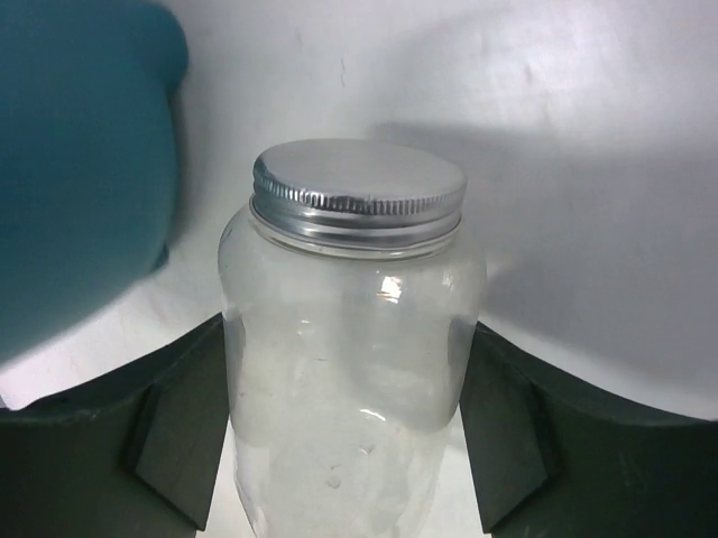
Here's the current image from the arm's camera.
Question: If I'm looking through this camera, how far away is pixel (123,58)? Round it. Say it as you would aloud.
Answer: sixteen centimetres

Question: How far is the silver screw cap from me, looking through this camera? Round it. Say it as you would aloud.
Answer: ten centimetres

